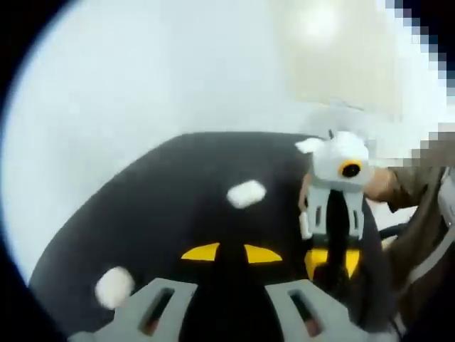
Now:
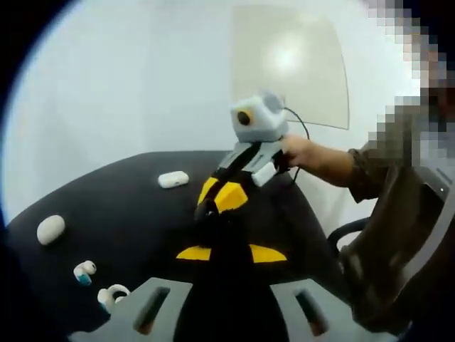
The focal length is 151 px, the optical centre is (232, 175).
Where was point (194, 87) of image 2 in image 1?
[238, 59]
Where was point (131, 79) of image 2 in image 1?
[158, 55]
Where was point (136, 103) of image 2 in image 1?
[169, 80]
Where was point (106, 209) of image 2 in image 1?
[175, 246]
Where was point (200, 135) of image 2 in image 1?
[250, 113]
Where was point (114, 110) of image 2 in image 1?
[144, 93]
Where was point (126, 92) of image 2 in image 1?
[155, 70]
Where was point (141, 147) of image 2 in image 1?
[180, 127]
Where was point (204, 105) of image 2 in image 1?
[252, 80]
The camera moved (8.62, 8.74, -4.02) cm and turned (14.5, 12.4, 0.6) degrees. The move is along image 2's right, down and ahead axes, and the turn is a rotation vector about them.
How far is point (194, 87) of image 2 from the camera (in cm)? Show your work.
Same point in image 1: (238, 59)
Lens distortion: too large to triangulate
Depth by eye ≈ 60.5 cm
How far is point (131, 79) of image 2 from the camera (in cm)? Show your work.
Same point in image 1: (158, 55)
Lens distortion: too large to triangulate
Depth by eye ≈ 50.4 cm
